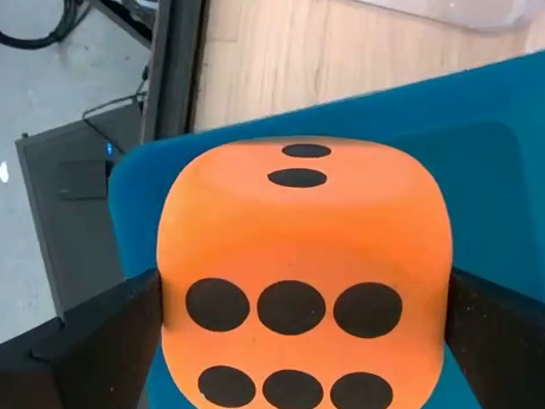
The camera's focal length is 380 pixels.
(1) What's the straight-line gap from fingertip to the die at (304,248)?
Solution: 2.2 cm.
